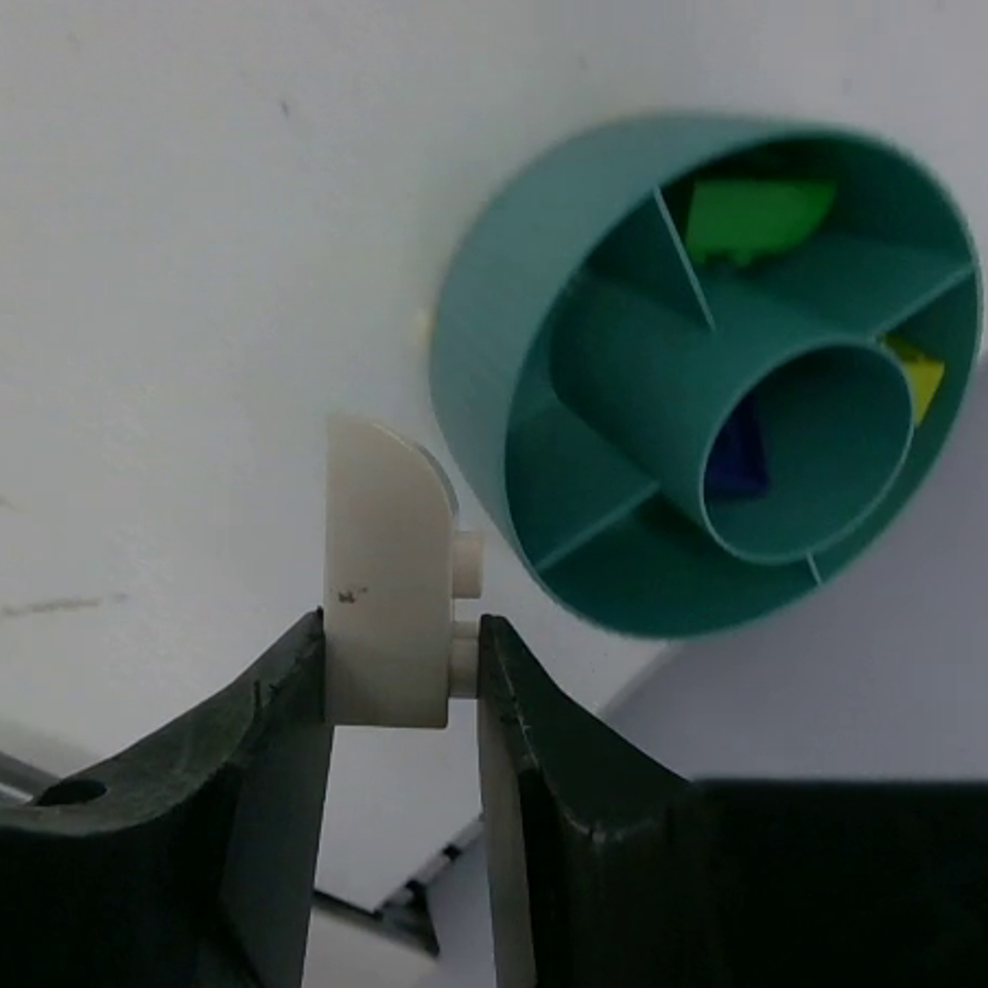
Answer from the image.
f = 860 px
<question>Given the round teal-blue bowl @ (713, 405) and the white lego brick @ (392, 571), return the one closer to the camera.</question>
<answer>white lego brick</answer>
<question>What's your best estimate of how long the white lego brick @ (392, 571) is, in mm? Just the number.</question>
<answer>44</answer>
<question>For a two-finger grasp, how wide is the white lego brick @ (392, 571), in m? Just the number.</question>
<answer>0.024</answer>
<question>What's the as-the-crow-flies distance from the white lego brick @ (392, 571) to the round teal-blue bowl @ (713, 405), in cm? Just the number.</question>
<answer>11.0</answer>
